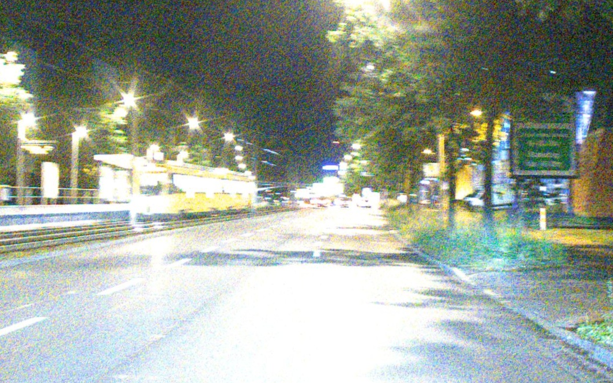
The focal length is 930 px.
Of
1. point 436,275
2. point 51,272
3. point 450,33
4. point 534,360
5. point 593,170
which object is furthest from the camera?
point 593,170

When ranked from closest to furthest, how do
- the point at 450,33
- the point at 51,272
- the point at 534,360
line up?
the point at 534,360
the point at 51,272
the point at 450,33

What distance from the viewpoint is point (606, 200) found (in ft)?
183

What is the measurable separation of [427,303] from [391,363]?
5759 millimetres

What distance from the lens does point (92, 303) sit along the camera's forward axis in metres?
13.4

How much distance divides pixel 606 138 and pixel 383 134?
44.2ft

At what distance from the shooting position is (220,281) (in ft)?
58.6

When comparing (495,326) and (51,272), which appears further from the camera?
(51,272)

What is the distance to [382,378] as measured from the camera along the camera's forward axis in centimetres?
847

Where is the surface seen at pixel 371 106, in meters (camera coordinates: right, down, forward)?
(3.72, -4.60, 53.29)

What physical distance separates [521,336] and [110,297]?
6.37 metres

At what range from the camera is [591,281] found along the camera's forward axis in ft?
58.3

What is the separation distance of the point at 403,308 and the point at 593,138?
46.6 metres

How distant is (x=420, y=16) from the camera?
2481cm

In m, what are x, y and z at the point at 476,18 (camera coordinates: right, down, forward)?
(5.10, -4.98, 28.32)

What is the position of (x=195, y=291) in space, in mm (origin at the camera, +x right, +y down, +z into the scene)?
(-1915, 1634, 15962)

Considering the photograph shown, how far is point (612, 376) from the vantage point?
8.77 m

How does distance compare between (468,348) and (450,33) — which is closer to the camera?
(468,348)

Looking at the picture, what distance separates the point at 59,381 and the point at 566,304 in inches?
353

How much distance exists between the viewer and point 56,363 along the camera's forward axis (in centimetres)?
860

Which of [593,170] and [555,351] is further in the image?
[593,170]

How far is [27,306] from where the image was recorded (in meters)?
12.8

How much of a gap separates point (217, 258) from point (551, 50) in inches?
389
